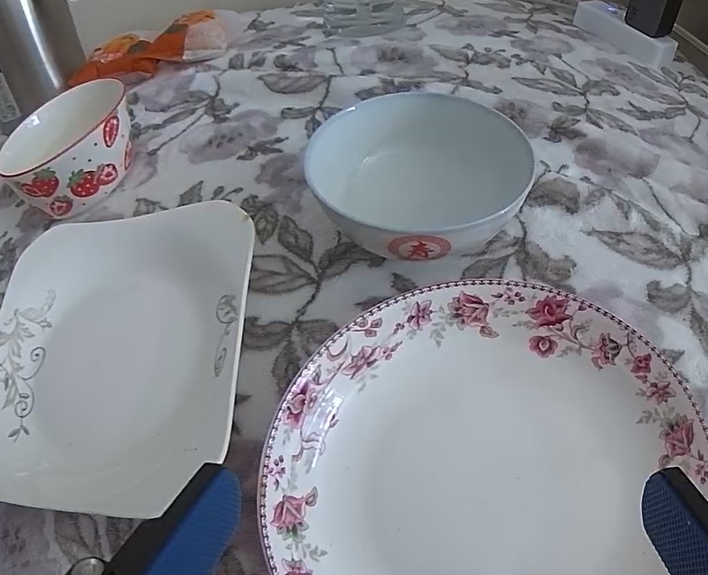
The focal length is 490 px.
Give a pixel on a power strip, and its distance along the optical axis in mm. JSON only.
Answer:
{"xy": [626, 31], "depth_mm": 400}

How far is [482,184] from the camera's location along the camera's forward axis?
248 millimetres

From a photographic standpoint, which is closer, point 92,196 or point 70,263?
point 70,263

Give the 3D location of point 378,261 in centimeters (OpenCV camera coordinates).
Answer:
(1.3, -1.4, 26.0)

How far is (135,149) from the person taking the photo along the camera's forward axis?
1.178 ft

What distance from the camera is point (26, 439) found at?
0.205 metres

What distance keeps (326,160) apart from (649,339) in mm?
192

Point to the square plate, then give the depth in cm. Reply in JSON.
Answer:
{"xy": [113, 362], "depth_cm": 23.3}

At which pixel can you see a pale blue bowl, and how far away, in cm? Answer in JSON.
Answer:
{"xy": [421, 181], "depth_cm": 26.0}

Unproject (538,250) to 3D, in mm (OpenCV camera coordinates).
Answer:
(101, -21, 253)

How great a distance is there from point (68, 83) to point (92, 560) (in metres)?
0.501

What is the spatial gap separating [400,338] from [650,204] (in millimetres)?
197

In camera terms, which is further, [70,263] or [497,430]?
[70,263]

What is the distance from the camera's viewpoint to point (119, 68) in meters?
0.420

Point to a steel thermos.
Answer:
(11,7)

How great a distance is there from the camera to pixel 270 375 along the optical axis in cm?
22.5

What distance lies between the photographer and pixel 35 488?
18.0 cm

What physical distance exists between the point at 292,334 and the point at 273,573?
0.118 meters

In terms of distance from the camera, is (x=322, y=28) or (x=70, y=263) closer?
(x=70, y=263)

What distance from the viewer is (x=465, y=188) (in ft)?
0.826

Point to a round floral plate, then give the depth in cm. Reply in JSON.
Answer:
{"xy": [484, 488], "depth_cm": 17.9}

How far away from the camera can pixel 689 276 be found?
234 millimetres
